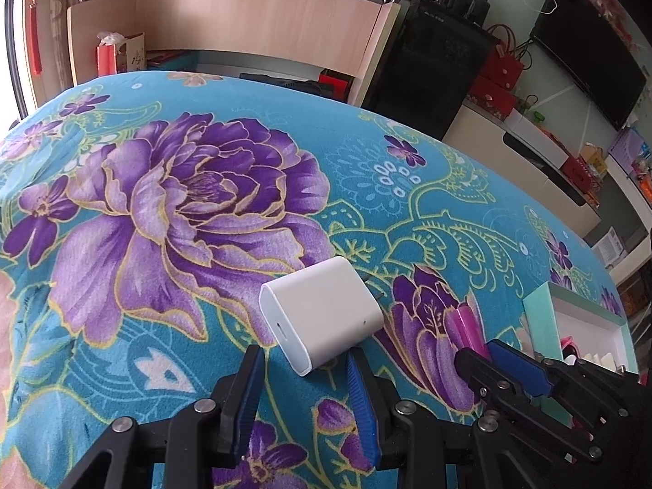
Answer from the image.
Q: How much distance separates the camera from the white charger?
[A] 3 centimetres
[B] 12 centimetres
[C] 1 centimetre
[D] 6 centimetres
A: B
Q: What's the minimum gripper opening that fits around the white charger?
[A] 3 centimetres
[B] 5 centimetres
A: B
